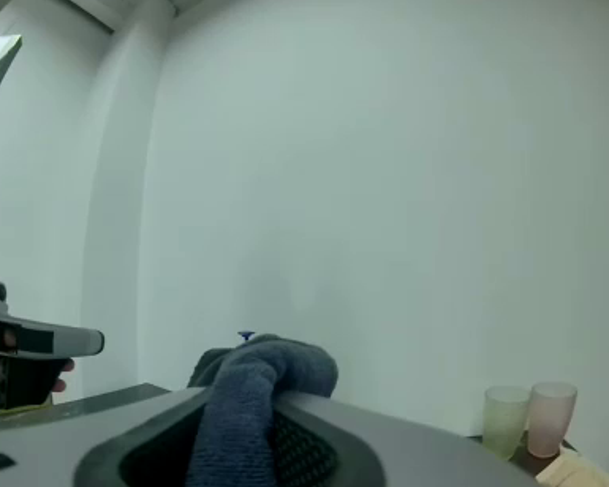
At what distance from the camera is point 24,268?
46.4cm

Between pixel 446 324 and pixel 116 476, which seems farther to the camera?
pixel 446 324

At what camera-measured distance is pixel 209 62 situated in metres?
0.784

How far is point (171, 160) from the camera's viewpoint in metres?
0.721

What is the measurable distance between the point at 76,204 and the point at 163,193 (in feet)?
0.991

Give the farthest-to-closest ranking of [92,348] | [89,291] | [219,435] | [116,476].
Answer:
[89,291] > [92,348] > [219,435] > [116,476]

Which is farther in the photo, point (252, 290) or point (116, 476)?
point (252, 290)

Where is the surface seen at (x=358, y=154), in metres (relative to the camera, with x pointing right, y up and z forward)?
(0.124, 0.197, 0.542)

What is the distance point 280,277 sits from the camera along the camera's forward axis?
0.533m

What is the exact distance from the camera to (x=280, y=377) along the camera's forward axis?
91 millimetres

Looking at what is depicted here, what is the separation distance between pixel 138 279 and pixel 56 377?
0.629 metres

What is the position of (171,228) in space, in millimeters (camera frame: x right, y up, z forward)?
(-404, 55, 659)

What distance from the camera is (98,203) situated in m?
0.555

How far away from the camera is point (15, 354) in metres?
0.082

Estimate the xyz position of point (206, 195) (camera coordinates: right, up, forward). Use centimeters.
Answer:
(-27.5, 14.6, 64.5)

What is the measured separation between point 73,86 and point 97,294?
1.057m

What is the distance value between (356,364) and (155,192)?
0.792 m

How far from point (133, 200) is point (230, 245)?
43.8 cm

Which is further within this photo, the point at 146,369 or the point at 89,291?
the point at 146,369

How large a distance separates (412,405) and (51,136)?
1.463 metres

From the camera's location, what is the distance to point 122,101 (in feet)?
2.228

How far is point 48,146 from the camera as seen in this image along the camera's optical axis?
1.921 ft

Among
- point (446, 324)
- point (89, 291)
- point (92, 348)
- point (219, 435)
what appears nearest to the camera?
point (219, 435)
